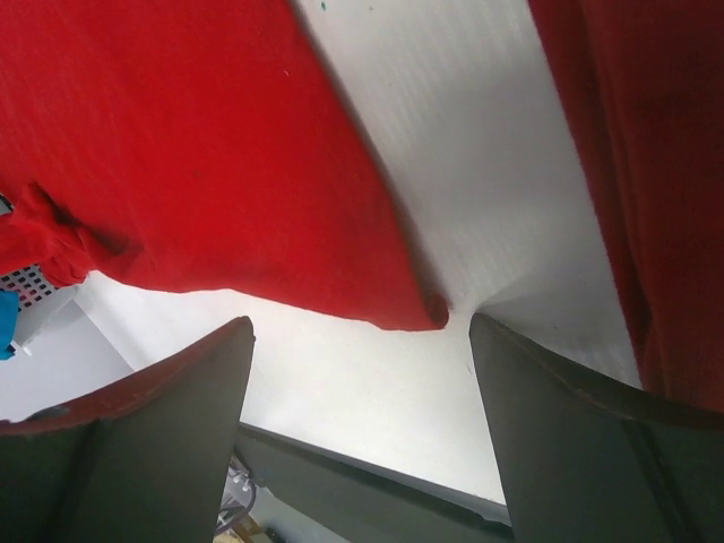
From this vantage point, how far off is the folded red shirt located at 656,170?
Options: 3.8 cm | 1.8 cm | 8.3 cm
8.3 cm
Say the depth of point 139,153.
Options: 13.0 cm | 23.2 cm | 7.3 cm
23.2 cm
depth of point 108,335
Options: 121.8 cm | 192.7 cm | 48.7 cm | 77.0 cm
77.0 cm
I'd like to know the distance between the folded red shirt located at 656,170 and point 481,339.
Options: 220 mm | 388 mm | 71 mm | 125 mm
71 mm
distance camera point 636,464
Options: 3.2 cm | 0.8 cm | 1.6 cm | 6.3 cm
6.3 cm
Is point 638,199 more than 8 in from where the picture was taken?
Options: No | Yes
No
